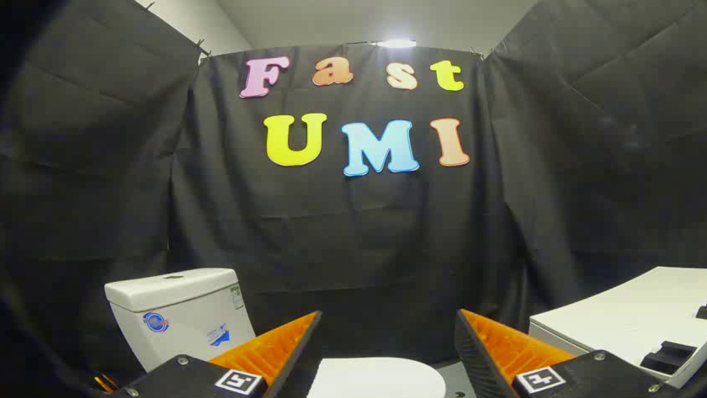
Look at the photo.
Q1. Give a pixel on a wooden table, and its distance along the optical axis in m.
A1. Can't see any wooden table

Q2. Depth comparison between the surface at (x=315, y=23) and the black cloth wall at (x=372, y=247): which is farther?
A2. The surface at (x=315, y=23)

